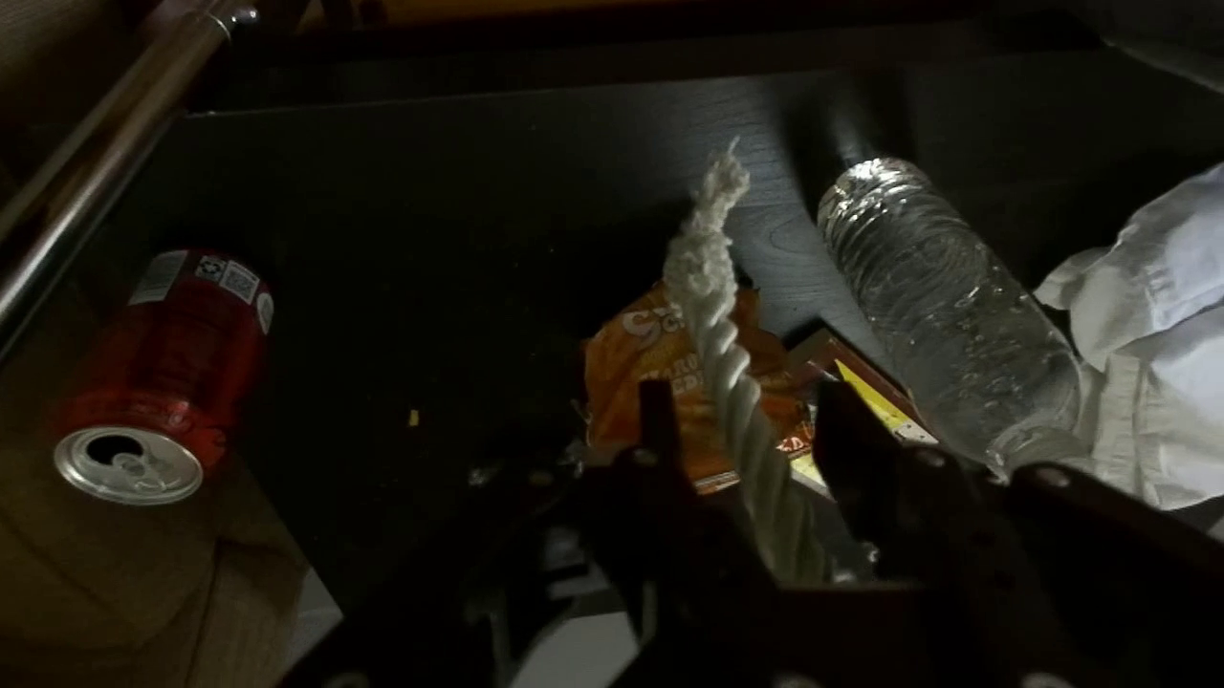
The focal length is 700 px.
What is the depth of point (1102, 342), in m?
0.448
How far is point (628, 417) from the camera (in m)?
0.370
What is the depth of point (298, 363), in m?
0.429
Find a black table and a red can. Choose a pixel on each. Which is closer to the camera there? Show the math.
Black table: pixel (411, 220), depth ~ 37.0 cm
Red can: pixel (173, 354), depth ~ 30.7 cm
Comparison: 30.7 < 37.0
Closer: red can
